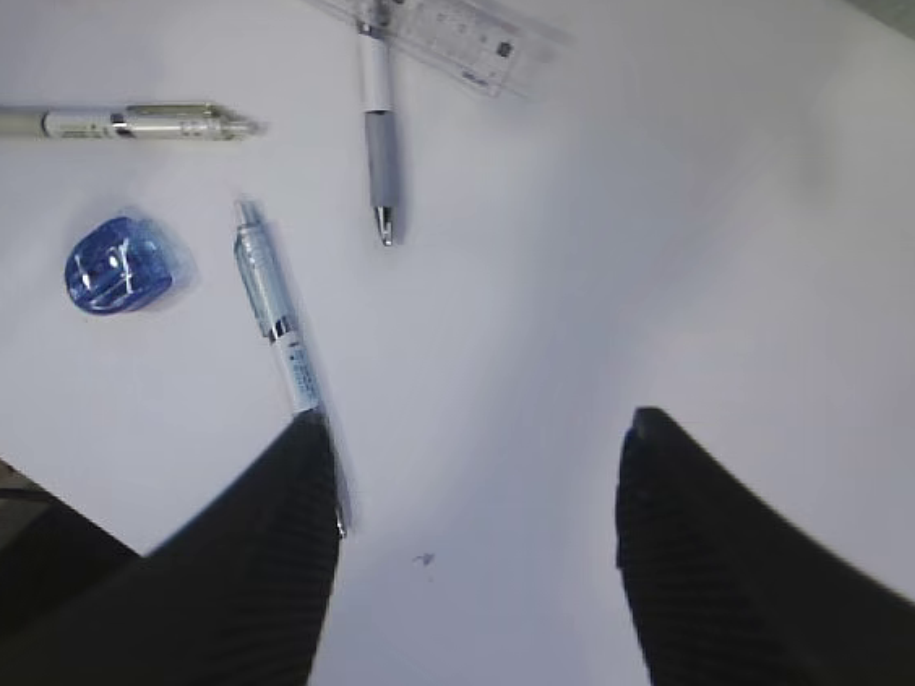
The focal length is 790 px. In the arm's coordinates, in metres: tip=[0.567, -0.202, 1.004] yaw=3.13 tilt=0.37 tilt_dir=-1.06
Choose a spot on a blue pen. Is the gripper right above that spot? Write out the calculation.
Blue pen: pixel (281, 338)
Going straight down, the gripper lands at: (558, 275)
Offset right in the image ~ -0.116 m
Offset up in the image ~ -0.027 m
Image right, in the arm's axes = (cos(yaw), sin(yaw)) = (cos(3.13), sin(3.13)) = (-1.000, 0.012)
Image up, in the arm's axes = (-sin(yaw), cos(yaw)) = (-0.012, -1.000)
Move = offset right * image right + offset up * image up = -0.116 * (-1.000, 0.012) + (-0.027) * (-0.012, -1.000) = (0.116, 0.026) m
Goal = tip + move = (0.567, -0.202) + (0.116, 0.026) = (0.683, -0.176) m
Distance to move = sqrt(0.116**2 + 0.026**2) = 0.119 m
Lined up (within 0.02 m)? 0.119 >= 0.02, so no
